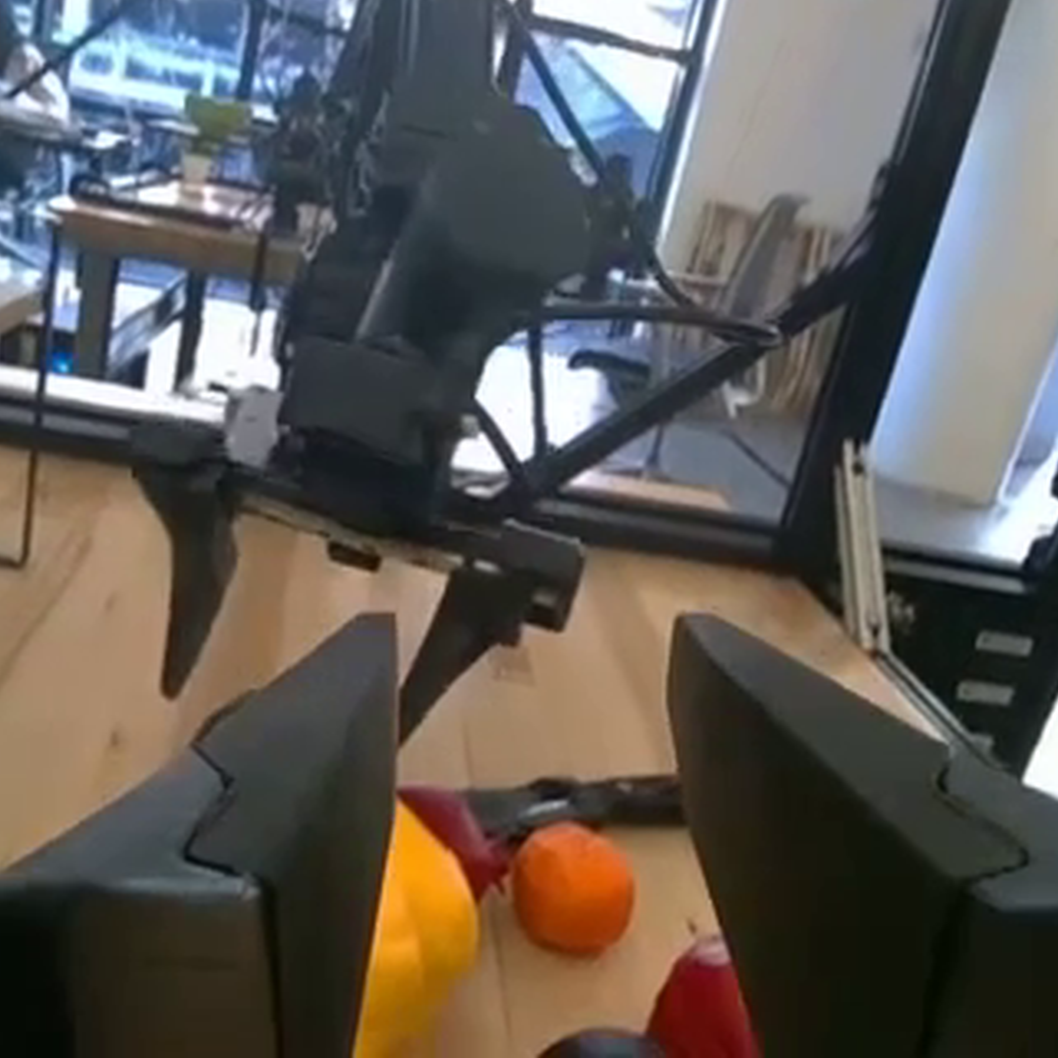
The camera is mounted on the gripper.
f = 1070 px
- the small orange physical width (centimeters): 4.1
